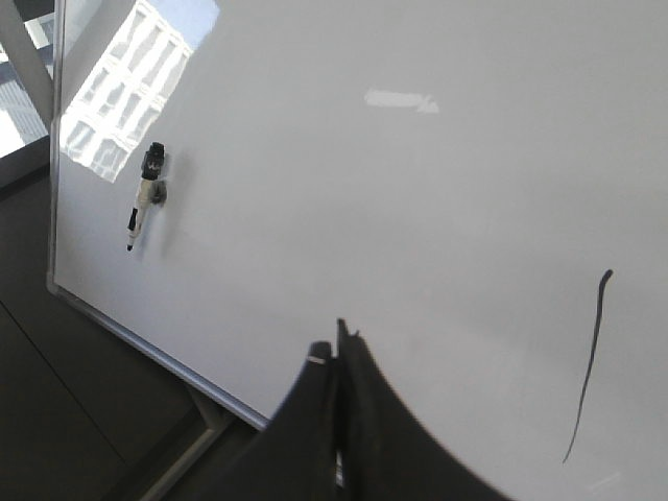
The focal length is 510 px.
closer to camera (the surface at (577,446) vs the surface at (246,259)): The surface at (577,446)
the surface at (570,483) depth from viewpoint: 35cm
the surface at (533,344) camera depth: 36cm
